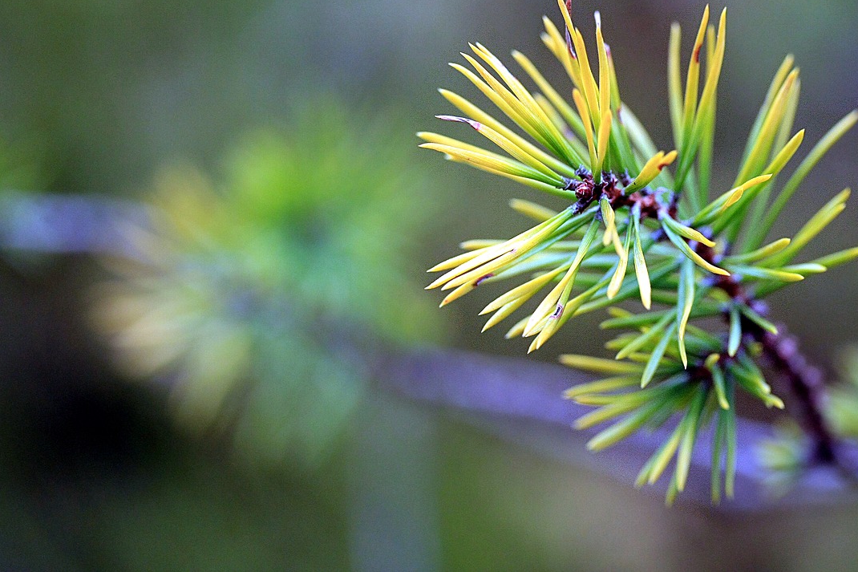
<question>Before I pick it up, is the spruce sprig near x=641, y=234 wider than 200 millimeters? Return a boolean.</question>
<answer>False</answer>
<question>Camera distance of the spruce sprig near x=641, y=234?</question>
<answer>146 millimeters.</answer>
